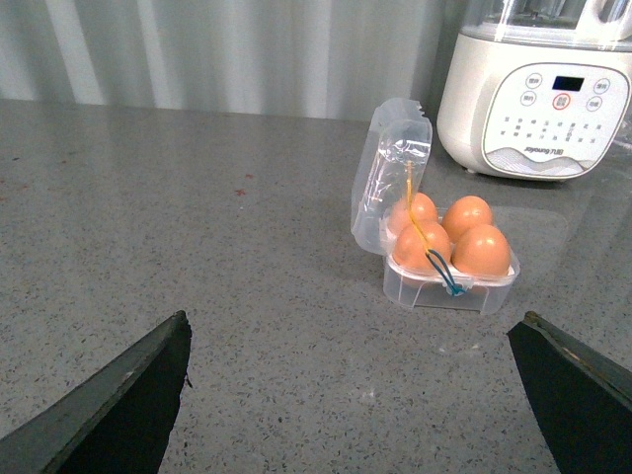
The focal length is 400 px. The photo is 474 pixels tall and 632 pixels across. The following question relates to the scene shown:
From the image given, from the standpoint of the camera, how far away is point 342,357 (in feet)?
0.841

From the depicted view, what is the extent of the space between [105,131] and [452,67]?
0.544m

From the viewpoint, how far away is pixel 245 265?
0.338 m

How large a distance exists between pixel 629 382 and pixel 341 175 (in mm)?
460

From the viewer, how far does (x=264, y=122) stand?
2.352ft

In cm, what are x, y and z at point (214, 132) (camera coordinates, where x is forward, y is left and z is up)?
(65.2, 16.6, 18.3)

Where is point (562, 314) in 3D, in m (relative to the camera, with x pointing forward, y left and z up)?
(0.302, -0.191, -0.055)

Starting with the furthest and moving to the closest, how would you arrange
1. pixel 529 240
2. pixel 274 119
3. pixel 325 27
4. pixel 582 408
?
1. pixel 274 119
2. pixel 325 27
3. pixel 529 240
4. pixel 582 408

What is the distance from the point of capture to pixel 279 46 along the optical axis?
69.0 cm

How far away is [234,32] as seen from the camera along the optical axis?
26.89 inches

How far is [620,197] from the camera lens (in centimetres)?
49.3

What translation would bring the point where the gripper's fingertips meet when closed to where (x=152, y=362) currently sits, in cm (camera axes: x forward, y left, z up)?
(-2.3, 4.2, -0.3)

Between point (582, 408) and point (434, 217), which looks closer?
point (582, 408)

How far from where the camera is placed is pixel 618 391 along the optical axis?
0.071 metres

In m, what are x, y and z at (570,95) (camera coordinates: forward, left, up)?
(0.435, -0.284, 0.165)

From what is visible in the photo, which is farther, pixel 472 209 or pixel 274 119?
pixel 274 119

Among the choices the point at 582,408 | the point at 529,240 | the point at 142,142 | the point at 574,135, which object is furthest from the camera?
the point at 142,142

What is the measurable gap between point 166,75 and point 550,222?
0.681 m

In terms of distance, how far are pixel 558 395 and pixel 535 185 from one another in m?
0.509

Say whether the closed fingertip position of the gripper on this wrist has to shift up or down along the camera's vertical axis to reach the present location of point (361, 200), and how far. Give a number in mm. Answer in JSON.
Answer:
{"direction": "up", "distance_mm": 51}

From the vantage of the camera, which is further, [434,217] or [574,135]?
[574,135]

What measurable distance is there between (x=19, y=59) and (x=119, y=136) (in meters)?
0.339

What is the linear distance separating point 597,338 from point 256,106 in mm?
654

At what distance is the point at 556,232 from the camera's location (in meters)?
0.415

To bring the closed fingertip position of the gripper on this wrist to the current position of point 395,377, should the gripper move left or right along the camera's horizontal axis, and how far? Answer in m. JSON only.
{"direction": "right", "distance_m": 0.041}

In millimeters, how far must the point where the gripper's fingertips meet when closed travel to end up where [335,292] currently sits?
211

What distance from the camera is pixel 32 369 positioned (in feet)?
0.784
